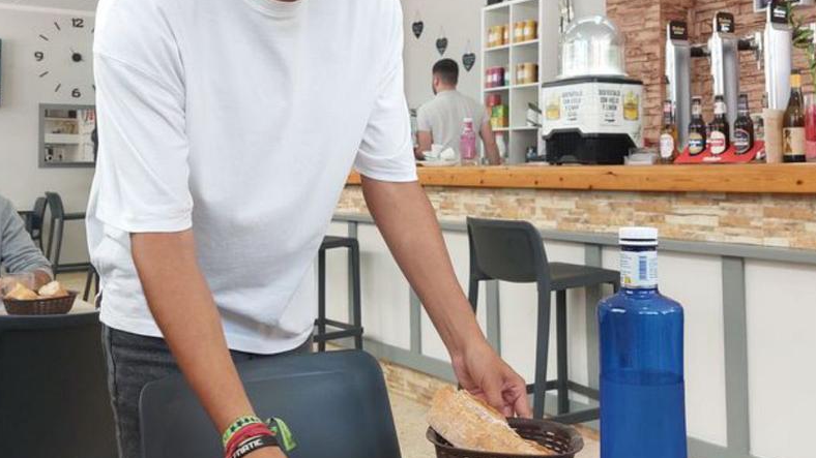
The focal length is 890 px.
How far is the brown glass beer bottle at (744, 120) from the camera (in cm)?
316.6
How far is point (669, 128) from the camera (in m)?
3.531
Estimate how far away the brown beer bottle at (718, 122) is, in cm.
317.6
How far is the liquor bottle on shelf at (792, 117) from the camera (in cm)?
292.0
